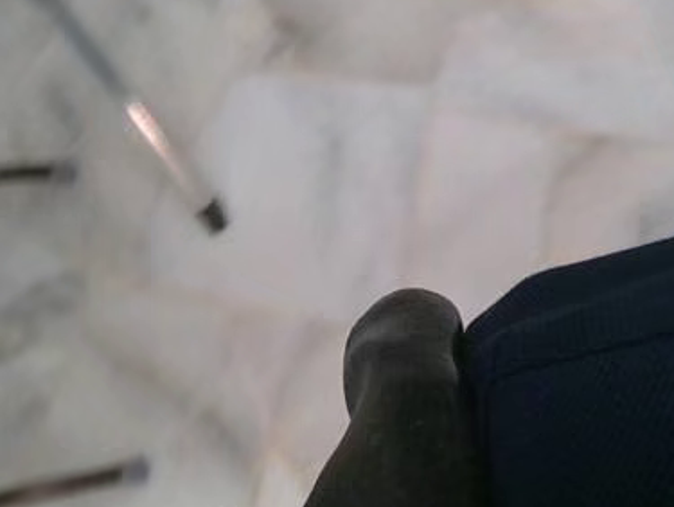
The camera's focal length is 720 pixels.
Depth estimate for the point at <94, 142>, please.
About 95.8cm from the camera.
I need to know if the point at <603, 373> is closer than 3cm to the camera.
no
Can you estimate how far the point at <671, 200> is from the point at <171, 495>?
60.5cm or so.
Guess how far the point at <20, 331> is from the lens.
Depth: 92.1cm.
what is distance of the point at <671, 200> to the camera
About 67.6cm from the camera.
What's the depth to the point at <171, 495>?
About 79.3cm.
